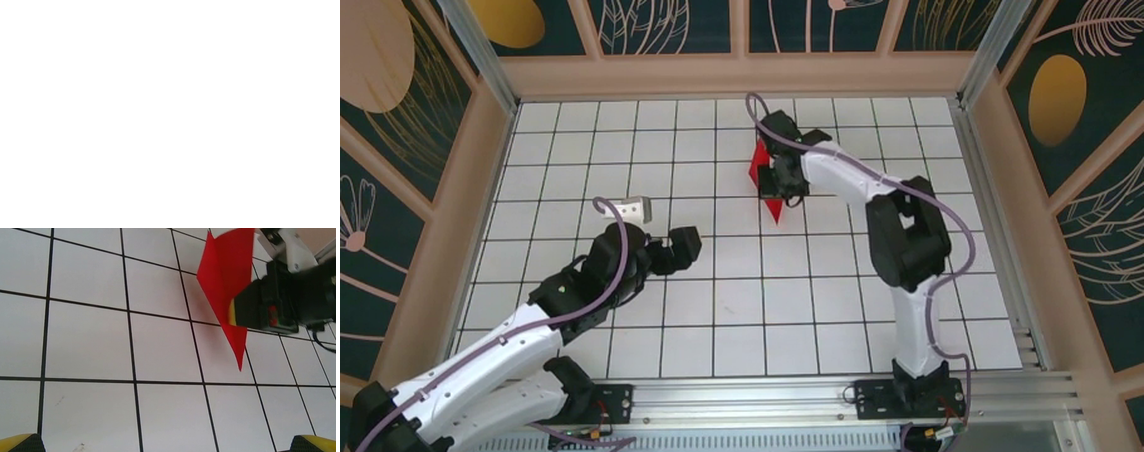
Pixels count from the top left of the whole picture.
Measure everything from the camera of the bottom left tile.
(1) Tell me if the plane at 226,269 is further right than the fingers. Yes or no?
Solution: yes
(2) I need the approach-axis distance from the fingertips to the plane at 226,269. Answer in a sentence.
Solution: Counting only the direction the gripper points, the plane at 226,269 is ahead of the jaw tips by 0.300 m.
